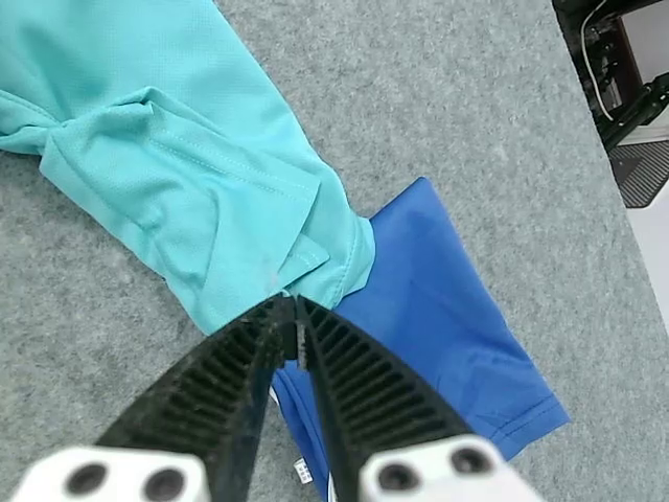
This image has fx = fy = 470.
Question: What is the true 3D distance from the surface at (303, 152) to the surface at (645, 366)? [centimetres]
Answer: 38.1cm or so.

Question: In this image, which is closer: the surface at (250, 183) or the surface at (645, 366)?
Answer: Looks like the surface at (250, 183).

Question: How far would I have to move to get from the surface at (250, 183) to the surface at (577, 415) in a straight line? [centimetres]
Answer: Estimated: 33.4cm.

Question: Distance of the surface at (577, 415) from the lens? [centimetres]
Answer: I'd estimate 39.3cm.

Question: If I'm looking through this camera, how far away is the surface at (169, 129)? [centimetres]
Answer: Around 23.6cm.

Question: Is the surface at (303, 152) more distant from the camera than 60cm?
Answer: No

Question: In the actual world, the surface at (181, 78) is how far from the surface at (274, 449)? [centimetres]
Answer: Estimated: 21.0cm.

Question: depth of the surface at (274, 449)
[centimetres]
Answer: Looks like 27.7cm.

